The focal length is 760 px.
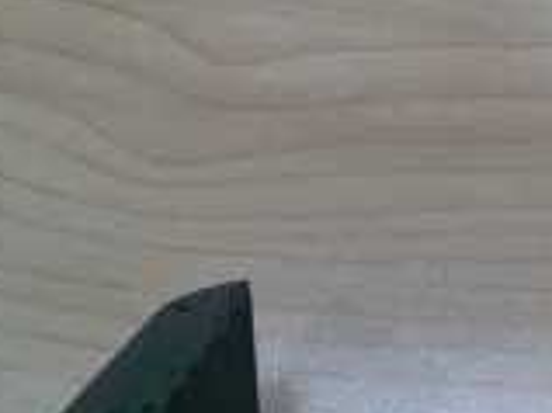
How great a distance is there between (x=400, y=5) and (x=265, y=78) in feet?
0.105

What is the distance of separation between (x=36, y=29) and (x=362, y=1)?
6.6cm

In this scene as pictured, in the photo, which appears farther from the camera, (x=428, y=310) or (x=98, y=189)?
(x=98, y=189)

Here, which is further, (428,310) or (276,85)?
(276,85)

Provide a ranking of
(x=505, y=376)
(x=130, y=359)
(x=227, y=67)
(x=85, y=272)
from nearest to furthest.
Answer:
(x=130, y=359), (x=505, y=376), (x=85, y=272), (x=227, y=67)

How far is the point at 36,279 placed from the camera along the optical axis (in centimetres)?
13.3

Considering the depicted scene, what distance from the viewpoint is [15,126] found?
153 mm

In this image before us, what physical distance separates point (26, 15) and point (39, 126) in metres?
0.031

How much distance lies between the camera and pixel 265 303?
0.403 feet

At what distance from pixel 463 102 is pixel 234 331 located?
0.073m

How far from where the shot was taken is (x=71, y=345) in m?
0.125

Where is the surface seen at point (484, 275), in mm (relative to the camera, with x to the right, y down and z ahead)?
(34, 11, 118)

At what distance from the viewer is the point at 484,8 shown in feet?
0.498

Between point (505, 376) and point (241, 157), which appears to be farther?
point (241, 157)

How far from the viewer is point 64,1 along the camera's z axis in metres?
0.172

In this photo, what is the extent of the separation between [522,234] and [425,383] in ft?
0.102

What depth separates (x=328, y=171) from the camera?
5.33 inches

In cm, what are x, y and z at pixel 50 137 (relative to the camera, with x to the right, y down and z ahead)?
(-4.0, -1.2, 15.0)

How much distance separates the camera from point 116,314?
12.6 cm

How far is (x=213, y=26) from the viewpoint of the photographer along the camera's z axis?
16.1 cm

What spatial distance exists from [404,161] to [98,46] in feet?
0.220

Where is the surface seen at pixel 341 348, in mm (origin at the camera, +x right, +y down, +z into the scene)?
(10, 22, 116)

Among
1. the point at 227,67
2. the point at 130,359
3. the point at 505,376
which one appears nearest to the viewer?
the point at 130,359
